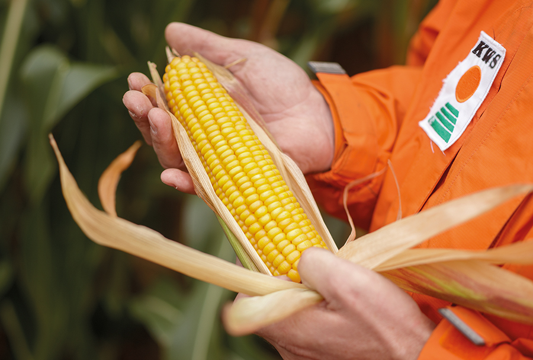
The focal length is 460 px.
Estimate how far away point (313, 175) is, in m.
0.438
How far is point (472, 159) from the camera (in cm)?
29.8
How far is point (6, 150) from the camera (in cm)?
48.1
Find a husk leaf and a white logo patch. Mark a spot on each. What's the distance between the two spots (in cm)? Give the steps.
Husk leaf: pixel (160, 245), depth ≈ 28.0 cm
White logo patch: pixel (463, 92), depth ≈ 32.6 cm
Difference in the image plane ≈ 22.9 cm
Depth difference = 32.6 - 28.0 = 4.6 cm
Straight-line distance = √(difference in the image plane² + depth difference²) = √(22.9² + 4.6²) = 23.4 cm
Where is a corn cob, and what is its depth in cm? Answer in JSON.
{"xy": [239, 168], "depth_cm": 33.8}
